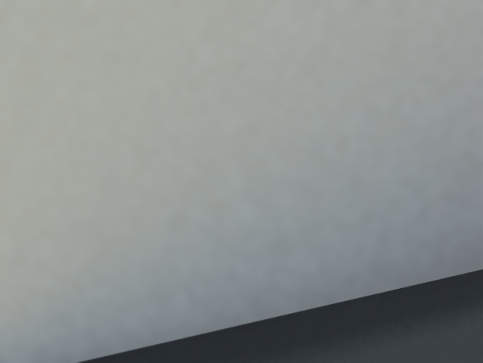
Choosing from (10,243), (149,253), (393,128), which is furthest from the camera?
(393,128)

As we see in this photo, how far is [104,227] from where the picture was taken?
31.5 cm

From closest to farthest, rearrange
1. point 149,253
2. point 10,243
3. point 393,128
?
1. point 10,243
2. point 149,253
3. point 393,128

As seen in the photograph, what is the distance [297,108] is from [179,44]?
0.054m

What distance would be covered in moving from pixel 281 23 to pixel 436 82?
0.085 meters

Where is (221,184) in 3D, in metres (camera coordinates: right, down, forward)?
(-0.006, 0.001, 0.345)

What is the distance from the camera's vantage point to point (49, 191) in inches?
11.79

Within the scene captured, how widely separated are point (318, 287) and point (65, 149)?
11.5 cm

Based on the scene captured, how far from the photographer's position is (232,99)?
1.126 ft

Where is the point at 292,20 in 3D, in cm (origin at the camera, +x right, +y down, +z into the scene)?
(1.5, -4.7, 35.7)

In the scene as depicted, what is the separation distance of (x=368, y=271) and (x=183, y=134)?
10.2 cm

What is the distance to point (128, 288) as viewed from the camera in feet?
1.063

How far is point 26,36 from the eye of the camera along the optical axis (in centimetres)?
28.8

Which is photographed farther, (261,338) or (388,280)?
(388,280)

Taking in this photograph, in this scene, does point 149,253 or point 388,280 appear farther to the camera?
point 388,280

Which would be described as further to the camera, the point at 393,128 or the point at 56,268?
the point at 393,128

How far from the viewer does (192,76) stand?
1.084ft

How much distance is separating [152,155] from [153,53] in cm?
2.7

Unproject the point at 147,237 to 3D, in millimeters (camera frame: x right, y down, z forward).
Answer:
(-25, 15, 327)

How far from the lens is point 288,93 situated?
361mm

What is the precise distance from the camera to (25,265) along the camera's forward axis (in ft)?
0.975

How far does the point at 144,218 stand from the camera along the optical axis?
0.325 metres

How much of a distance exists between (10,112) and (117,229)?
0.156 feet
